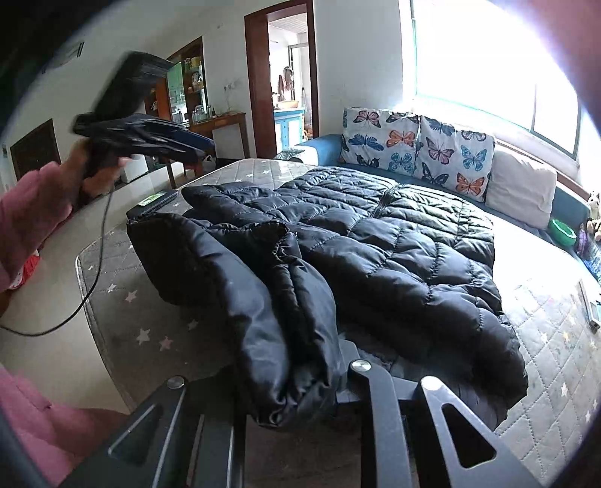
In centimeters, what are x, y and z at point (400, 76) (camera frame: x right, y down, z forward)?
(73.6, -135.0, 123.0)

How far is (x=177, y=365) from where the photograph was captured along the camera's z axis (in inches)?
7.20

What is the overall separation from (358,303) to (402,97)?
6.037 feet

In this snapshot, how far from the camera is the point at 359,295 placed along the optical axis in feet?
0.59

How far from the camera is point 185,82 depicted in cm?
214.6

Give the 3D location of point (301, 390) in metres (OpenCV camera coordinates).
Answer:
(0.000, 0.043, 0.067)

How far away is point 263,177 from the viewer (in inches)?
23.64

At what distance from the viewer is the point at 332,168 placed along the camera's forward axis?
529 millimetres

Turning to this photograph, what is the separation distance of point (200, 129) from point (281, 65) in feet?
6.60

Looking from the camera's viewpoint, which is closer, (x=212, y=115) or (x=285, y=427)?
(x=285, y=427)

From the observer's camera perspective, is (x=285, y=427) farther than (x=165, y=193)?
No

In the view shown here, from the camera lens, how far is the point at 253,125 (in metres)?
2.26

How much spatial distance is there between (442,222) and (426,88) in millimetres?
2269

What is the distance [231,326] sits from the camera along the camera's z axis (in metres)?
0.08

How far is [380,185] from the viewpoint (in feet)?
1.46

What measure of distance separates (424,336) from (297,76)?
4277 mm

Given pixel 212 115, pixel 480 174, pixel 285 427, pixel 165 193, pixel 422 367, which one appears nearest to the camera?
pixel 285 427

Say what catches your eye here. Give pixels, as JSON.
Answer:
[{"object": "dark quilted puffer jacket", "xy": [394, 240]}, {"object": "small green bowl", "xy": [562, 231]}, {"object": "plain pale cushion", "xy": [522, 188]}, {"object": "pink sleeve", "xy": [26, 214]}]
